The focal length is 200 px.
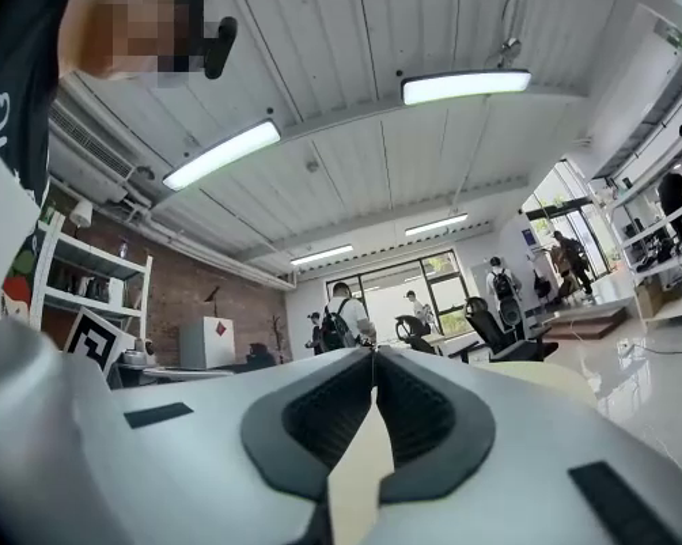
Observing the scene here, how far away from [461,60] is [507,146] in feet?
5.48

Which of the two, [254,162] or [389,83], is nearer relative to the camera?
[389,83]

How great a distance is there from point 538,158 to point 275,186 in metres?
4.28

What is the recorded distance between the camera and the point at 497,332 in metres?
1.43

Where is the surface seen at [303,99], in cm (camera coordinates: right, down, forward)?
(-38.1, -148.1, 144.3)

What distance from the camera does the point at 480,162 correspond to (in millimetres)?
2354

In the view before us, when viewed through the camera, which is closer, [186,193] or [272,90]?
[272,90]

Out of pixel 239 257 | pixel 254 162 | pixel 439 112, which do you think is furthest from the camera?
pixel 239 257

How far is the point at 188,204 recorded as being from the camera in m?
2.47

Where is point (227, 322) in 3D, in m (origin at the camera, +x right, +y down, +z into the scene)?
(-1.660, 0.754, 2.906)

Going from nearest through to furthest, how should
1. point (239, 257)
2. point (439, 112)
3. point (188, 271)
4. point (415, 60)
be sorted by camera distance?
point (415, 60) → point (439, 112) → point (188, 271) → point (239, 257)

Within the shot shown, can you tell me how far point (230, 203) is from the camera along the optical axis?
262.5 centimetres

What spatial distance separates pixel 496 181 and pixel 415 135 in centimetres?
214.1

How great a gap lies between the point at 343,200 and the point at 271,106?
169.0 cm

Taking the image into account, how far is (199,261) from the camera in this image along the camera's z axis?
3.29 meters

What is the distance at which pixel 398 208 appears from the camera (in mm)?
3316

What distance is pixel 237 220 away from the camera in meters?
3.04

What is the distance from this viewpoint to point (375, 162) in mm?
2294

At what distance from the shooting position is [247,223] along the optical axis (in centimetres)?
316.2

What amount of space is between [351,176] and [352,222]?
1101mm

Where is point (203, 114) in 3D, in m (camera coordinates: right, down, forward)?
(-1.304, -1.343, 1.394)

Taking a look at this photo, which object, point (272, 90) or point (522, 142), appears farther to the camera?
point (522, 142)

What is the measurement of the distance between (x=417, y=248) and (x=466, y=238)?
120.1cm
